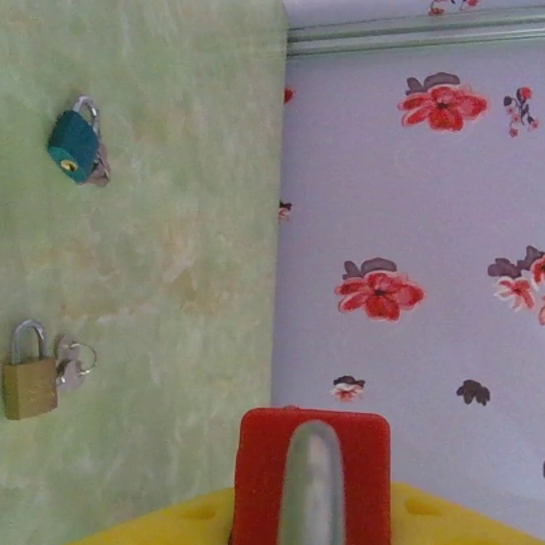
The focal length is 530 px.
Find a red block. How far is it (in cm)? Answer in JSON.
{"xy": [267, 427], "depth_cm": 7.0}
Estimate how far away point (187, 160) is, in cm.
40.6
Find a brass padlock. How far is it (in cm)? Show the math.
Pixel: (27, 380)
Edges: (29, 320), (29, 416)
Apparent size = 416 - 320 = 96 px
Actual size: about 4.3 cm
Depth = focal length * actual size / apparent size = 530 * 4.3 / 96 = 23.7 cm
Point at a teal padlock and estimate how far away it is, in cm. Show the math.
Pixel: (75, 140)
Edges: (54, 126), (99, 146)
Apparent size = sqrt((99 - 54)^2 + (146 - 126)^2) = 49 px
Actual size: about 2.3 cm
Depth = focal length * actual size / apparent size = 530 * 2.3 / 49 = 24.9 cm
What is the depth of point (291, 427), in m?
0.070
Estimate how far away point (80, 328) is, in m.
0.277
